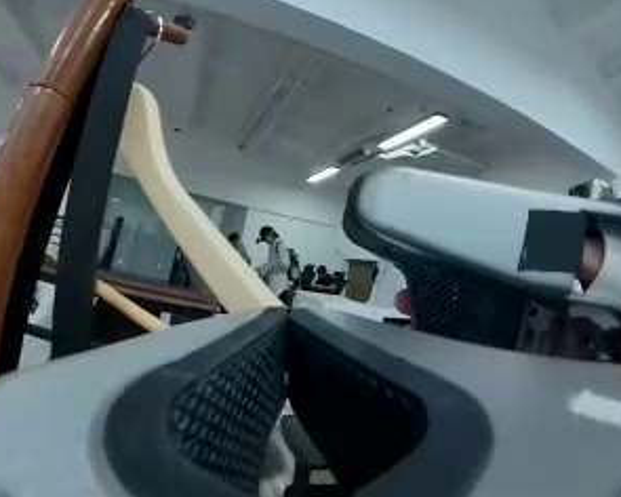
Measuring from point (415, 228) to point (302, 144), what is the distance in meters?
5.222

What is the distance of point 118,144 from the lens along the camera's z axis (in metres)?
0.185

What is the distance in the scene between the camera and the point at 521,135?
1.790m

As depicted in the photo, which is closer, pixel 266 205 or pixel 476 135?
pixel 476 135

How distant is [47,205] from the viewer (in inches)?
6.60

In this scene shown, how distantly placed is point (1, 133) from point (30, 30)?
2.243 meters

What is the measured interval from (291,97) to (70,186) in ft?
13.544

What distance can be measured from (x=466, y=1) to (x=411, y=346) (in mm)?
2270

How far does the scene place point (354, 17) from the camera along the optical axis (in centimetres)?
114.3

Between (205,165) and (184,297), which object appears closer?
(184,297)

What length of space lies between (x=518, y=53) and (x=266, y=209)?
417.1 cm

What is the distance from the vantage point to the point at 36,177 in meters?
0.140

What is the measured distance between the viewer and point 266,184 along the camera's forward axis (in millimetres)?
5164

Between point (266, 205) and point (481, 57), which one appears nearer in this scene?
point (481, 57)

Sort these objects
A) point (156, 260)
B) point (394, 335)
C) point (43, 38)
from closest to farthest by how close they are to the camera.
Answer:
point (394, 335) → point (43, 38) → point (156, 260)

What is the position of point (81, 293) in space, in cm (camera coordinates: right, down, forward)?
(-13.2, 3.4, 16.4)

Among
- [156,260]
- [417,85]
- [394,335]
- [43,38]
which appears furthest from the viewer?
[156,260]

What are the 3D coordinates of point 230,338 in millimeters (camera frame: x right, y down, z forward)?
(-23, 27, 94)

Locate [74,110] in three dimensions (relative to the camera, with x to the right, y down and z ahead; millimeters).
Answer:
(-146, -77, 151)

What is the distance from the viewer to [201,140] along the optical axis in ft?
15.675

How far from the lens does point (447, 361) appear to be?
0.076 metres

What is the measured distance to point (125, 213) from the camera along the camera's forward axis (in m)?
5.275

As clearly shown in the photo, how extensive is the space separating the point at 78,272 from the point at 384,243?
169 millimetres
